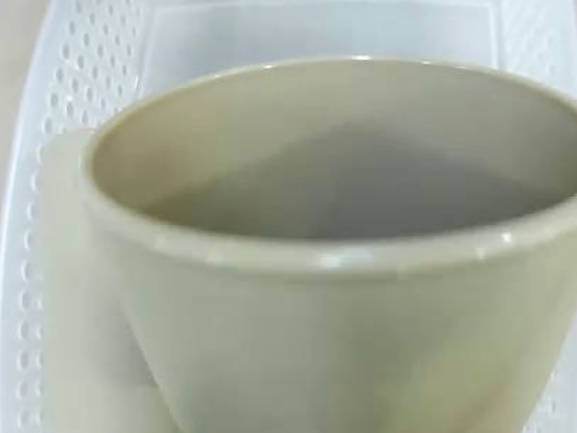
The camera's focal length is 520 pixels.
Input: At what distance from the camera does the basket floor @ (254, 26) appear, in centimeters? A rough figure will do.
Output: 27
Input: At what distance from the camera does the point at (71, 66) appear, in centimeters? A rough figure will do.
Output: 21
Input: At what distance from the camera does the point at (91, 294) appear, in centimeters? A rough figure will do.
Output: 16
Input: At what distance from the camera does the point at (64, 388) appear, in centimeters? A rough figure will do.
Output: 16
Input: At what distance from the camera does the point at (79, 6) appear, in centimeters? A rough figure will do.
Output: 21
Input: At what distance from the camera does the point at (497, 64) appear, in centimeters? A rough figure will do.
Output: 24
